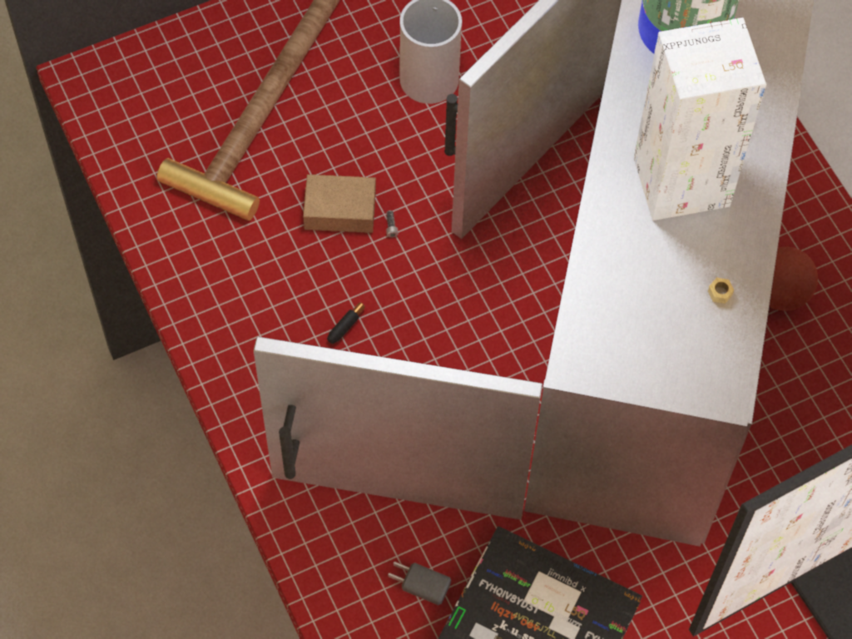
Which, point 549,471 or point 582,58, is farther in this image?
point 582,58

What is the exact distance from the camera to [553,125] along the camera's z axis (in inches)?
83.41

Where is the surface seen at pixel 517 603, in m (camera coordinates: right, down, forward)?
(0.088, 0.274, 1.905)

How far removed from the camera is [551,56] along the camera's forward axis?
6.483ft

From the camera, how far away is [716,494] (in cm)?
183.4

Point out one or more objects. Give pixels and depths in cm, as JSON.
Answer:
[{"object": "ball", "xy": [792, 279], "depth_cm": 202.0}, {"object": "plug", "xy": [345, 324], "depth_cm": 204.6}]

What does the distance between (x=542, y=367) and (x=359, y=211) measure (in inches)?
10.06

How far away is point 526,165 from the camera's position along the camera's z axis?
212.8 cm

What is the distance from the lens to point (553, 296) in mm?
2079

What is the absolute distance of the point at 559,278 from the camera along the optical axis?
6.852 ft

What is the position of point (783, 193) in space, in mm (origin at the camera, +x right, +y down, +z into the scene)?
(325, -115, 1797)

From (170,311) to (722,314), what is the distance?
2.031 feet

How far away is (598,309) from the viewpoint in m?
1.741

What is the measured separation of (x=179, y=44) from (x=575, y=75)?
45.9cm

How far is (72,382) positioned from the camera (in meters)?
2.850

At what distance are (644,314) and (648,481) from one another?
0.608 feet

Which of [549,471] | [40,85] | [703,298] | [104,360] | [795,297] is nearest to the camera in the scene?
[703,298]

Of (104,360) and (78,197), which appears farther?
(104,360)
